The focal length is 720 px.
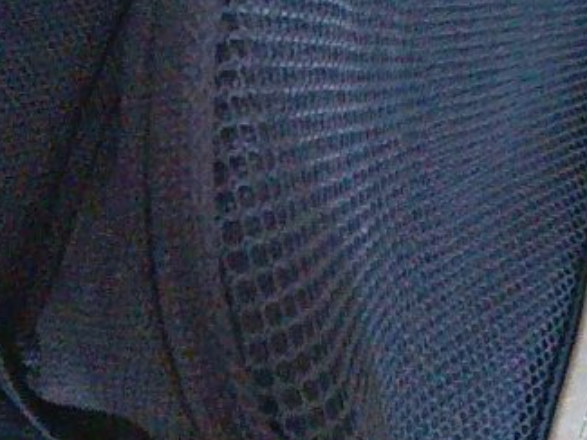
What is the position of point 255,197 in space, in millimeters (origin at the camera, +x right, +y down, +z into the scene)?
(-4, -2, 73)

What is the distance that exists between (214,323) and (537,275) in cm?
6.7

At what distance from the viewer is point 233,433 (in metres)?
0.07

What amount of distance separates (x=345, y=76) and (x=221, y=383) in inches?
1.58

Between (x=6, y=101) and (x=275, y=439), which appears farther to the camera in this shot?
(x=6, y=101)

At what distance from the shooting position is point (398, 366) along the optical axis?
9.4 centimetres

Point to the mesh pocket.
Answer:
(391,157)

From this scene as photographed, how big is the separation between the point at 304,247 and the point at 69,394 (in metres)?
0.04

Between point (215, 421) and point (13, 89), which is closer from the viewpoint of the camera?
point (215, 421)

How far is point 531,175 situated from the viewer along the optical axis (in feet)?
0.39

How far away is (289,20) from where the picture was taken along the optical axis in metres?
0.08

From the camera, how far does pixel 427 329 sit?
0.328ft

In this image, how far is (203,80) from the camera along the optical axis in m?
0.07

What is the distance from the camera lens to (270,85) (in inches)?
2.97

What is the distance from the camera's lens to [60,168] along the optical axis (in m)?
0.09

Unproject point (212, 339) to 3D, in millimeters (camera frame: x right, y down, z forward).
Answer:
(-8, 12, 70)

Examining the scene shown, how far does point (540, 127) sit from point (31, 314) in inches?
3.43
